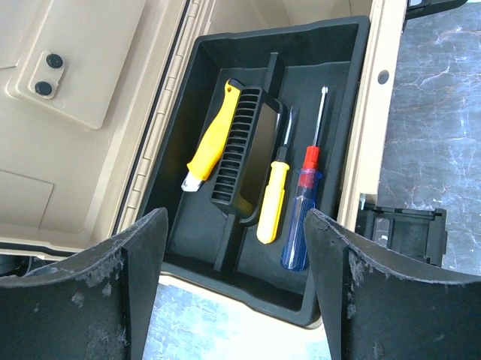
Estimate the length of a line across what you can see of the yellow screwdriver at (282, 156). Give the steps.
Physical span ~ 14.7 cm
Opposite edges: (264, 243), (292, 108)
Span in the image = sqrt((292 - 264)**2 + (243 - 108)**2) = 138 px
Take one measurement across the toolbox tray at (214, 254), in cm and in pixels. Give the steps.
Physical span ~ 27.3 cm
Opposite edges: (224, 294), (270, 29)
Span in the image = sqrt((270 - 224)**2 + (294 - 29)**2) = 269 px
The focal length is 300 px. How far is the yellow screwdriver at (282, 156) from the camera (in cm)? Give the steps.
Distance = focal length * physical span / span in the image = 300 * 14.7 / 138 = 32.0 cm
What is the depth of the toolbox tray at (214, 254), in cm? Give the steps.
Distance = focal length * physical span / span in the image = 300 * 27.3 / 269 = 30.4 cm
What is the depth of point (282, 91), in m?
0.342
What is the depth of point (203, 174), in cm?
34.4
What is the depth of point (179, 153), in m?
0.353
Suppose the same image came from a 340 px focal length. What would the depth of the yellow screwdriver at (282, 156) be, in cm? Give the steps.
Distance = focal length * physical span / span in the image = 340 * 14.7 / 138 = 36.2 cm
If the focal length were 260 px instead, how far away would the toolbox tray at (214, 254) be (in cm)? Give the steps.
Distance = focal length * physical span / span in the image = 260 * 27.3 / 269 = 26.4 cm
